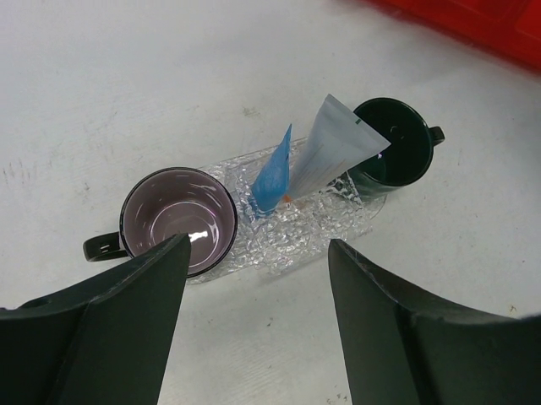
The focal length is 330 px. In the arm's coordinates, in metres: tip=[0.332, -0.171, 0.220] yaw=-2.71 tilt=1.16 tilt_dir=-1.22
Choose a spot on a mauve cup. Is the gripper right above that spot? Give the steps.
Mauve cup: pixel (177, 200)
Where the gripper would land: (229, 273)
Offset right in the picture: about -0.055 m
Offset up in the picture: about 0.068 m
Picture right, in the arm's axes = (cos(yaw), sin(yaw)) = (cos(-2.71), sin(-2.71)) = (-0.908, -0.418)
Picture up, in the arm's axes = (-sin(yaw), cos(yaw)) = (0.418, -0.908)
Move = offset right * picture right + offset up * picture up = -0.055 * (-0.908, -0.418) + 0.068 * (0.418, -0.908) = (0.078, -0.039) m
Target = tip + move = (0.332, -0.171) + (0.078, -0.039) = (0.410, -0.210) m
Distance to move = sqrt(0.078^2 + (-0.039)^2) = 0.087 m
Lined up (within 0.02 m)? 0.087 >= 0.02, so no
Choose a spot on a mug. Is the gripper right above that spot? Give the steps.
Mug: pixel (404, 162)
Where the gripper would land: (229, 273)
Offset right in the picture: about 0.175 m
Offset up in the picture: about 0.114 m
Picture right, in the arm's axes = (cos(yaw), sin(yaw)) = (cos(-2.71), sin(-2.71)) = (-0.908, -0.418)
Picture up, in the arm's axes = (-sin(yaw), cos(yaw)) = (0.418, -0.908)
Move = offset right * picture right + offset up * picture up = 0.175 * (-0.908, -0.418) + 0.114 * (0.418, -0.908) = (-0.111, -0.177) m
Target = tip + move = (0.332, -0.171) + (-0.111, -0.177) = (0.221, -0.348) m
Distance to move = sqrt((-0.111)^2 + (-0.177)^2) = 0.209 m
Lined up (within 0.02 m)? 0.209 >= 0.02, so no
